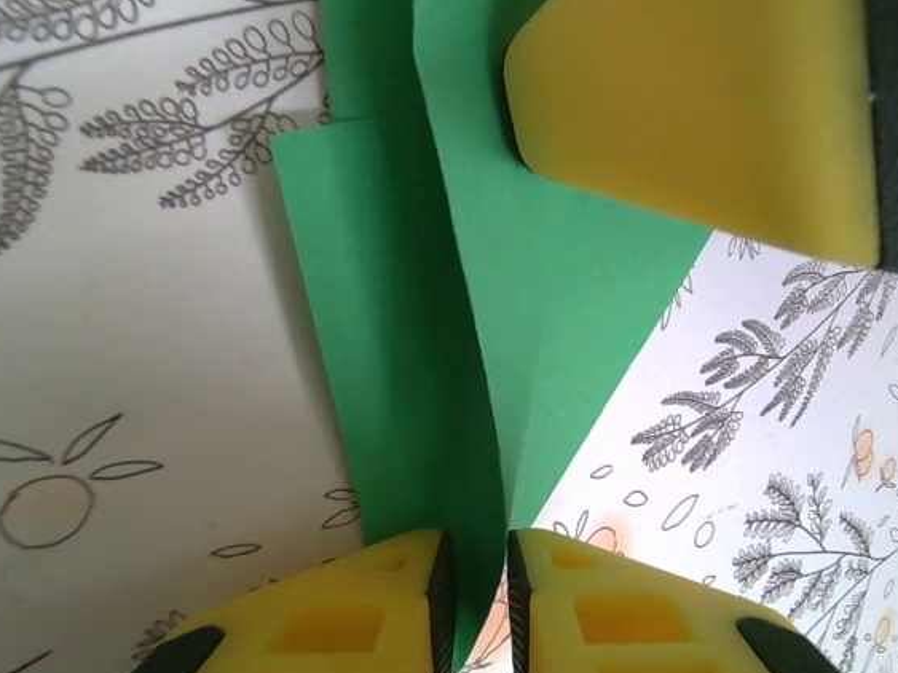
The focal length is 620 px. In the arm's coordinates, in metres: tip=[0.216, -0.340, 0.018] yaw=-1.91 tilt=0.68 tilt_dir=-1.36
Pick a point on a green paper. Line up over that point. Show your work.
Green paper: at (575, 271)
Going straight down, the gripper lands at: (473, 550)
Gap right in the picture ~ 0.019 m
Gap up in the picture ~ 0.042 m
Picture right, in the arm's axes = (cos(yaw), sin(yaw)) = (cos(-1.91), sin(-1.91)) = (-0.333, -0.943)
Picture up, in the arm's axes = (-sin(yaw), cos(yaw)) = (0.943, -0.333)
Move = gap right * picture right + gap up * picture up = 0.019 * (-0.333, -0.943) + 0.042 * (0.943, -0.333) = (0.033, -0.032) m
Goal = tip + move = (0.216, -0.340) + (0.033, -0.032) = (0.249, -0.372) m
Distance to move = sqrt(0.033**2 + (-0.032)**2) = 0.046 m
Lined up before the move (within 0.02 m)? 0.046 >= 0.02, so no
